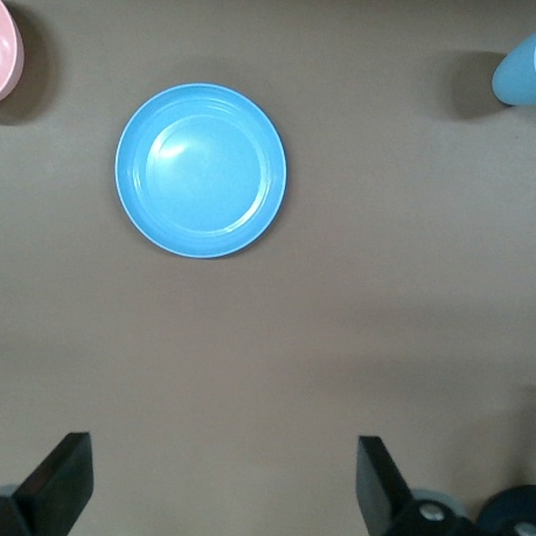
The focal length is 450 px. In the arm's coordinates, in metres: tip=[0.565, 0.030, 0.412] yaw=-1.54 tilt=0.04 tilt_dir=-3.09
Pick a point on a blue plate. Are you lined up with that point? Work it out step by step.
Blue plate: pixel (200, 157)
Spot straight below the gripper: (246, 279)
Error right in the picture ≈ -0.053 m
Error up in the picture ≈ 0.151 m
Picture right, in the arm's axes = (cos(yaw), sin(yaw)) = (cos(-1.54), sin(-1.54)) = (0.031, -1.000)
Picture up, in the arm's axes = (-sin(yaw), cos(yaw)) = (1.000, 0.031)
Move = error right × picture right + error up × picture up = -0.053 × (0.031, -1.000) + 0.151 × (1.000, 0.031) = (0.149, 0.058) m
Goal = tip + move = (0.565, 0.030) + (0.149, 0.058) = (0.714, 0.088) m
Length of the move = √(0.149² + 0.058²) = 0.160 m
Lined up (within 0.02 m)? 0.160 ≥ 0.02, so no
